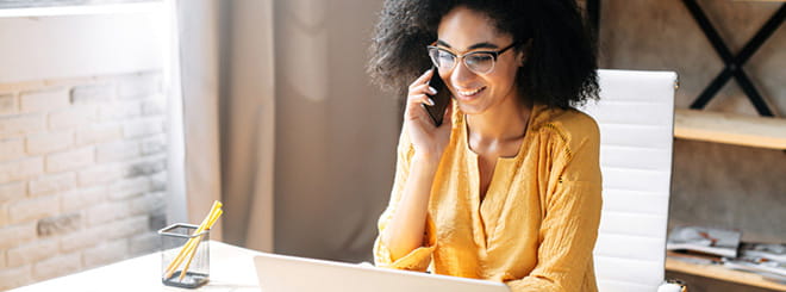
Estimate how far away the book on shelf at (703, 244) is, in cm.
237.3
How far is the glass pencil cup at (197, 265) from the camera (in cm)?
130.5
